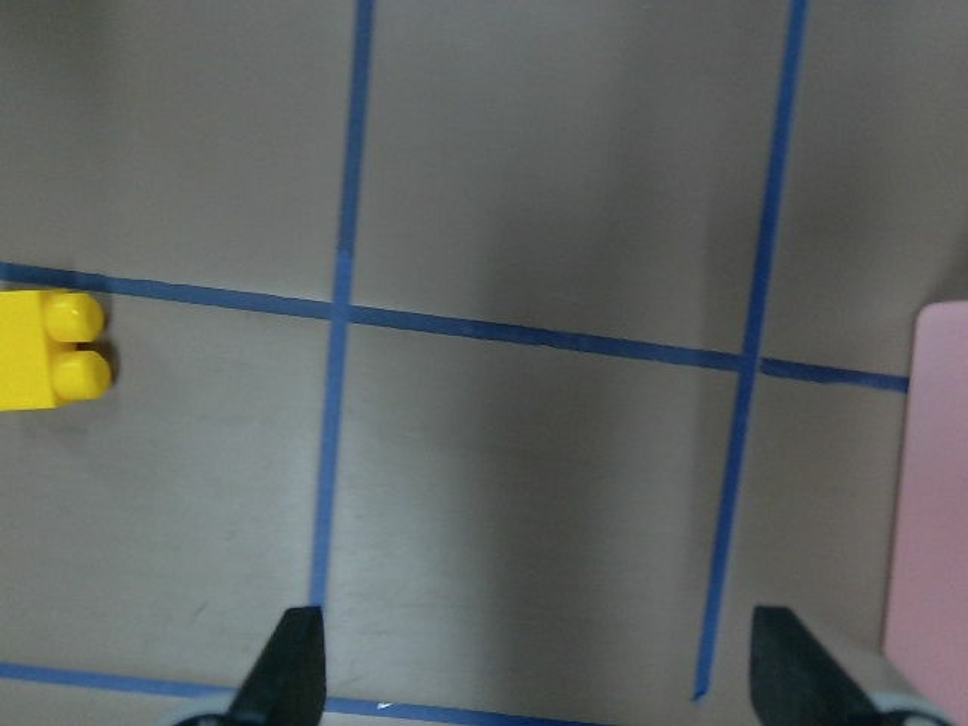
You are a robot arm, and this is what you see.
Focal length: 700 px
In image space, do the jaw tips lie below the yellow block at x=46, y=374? Yes.
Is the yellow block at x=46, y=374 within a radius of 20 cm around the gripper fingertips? No.
